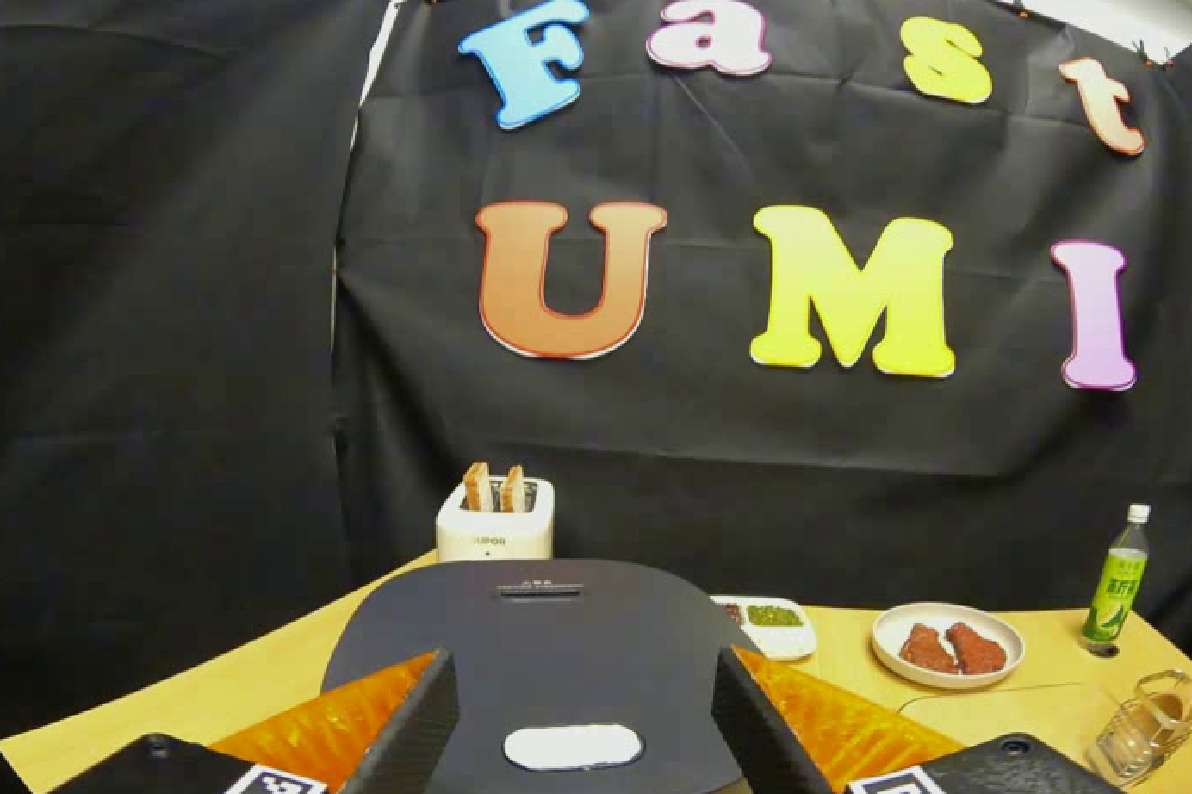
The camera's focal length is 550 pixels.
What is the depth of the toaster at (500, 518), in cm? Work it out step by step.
True size ≈ 13.0 cm
Edges: (437, 521), (552, 517)
Apparent size = √((552 - 437)² + (521 - 517)²) = 115 px
Depth = focal length · true size / apparent size = 550 · 13.0 / 115 = 62.2 cm
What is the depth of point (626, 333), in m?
0.905
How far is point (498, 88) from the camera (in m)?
0.877
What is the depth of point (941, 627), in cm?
59.9
